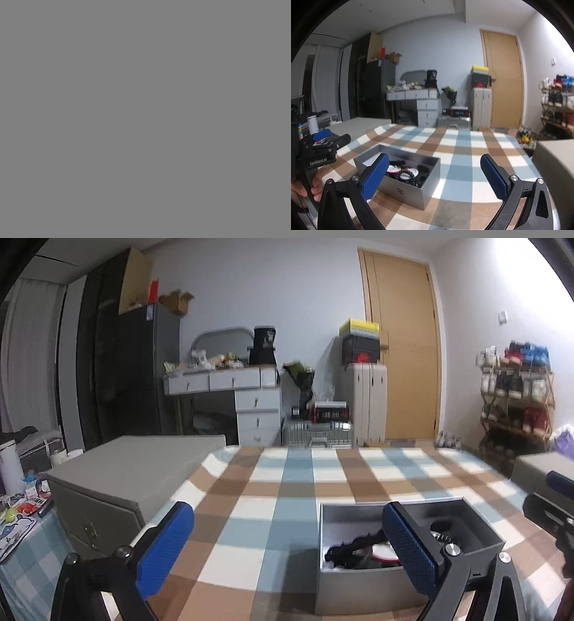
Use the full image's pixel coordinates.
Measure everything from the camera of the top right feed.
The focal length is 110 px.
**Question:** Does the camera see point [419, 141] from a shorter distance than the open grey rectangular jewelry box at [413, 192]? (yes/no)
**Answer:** No.

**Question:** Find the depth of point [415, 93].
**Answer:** Looks like 167.5 cm.

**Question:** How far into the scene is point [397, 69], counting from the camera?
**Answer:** The depth is 212.2 cm.

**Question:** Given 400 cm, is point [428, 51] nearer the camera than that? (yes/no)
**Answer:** Yes.

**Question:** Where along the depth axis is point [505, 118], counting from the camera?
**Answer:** It's roughly 189.5 cm from the lens.

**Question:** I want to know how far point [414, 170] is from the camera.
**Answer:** Roughly 22.4 cm from the viewpoint.

